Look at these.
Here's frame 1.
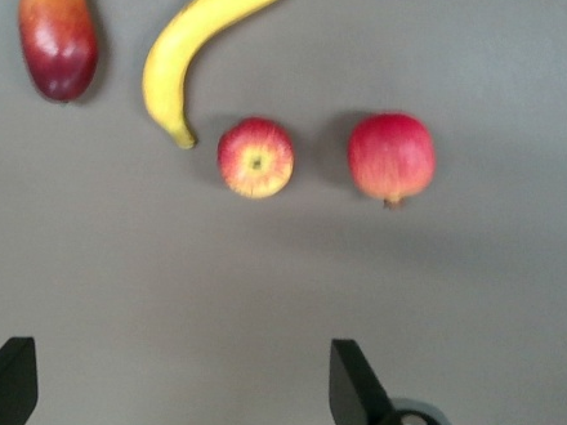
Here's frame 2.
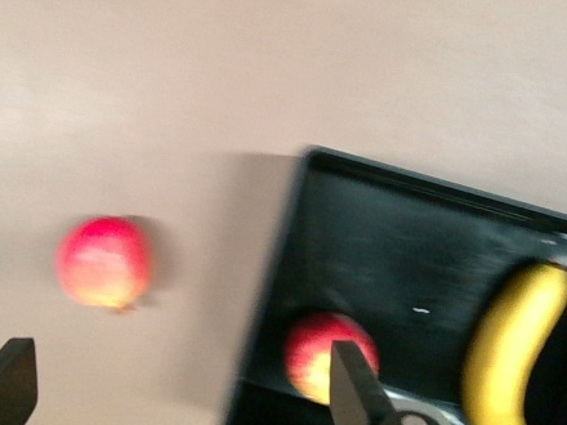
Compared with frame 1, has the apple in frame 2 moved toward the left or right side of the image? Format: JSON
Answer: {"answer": "left"}
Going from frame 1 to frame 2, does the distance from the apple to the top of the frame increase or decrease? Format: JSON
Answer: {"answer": "increase"}
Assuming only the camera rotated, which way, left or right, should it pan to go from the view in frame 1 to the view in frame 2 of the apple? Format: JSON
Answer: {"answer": "right"}
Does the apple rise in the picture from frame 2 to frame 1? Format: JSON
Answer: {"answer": "yes"}
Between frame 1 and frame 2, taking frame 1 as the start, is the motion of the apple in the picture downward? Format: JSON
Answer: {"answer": "yes"}
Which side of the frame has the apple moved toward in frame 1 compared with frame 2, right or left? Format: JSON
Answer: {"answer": "right"}
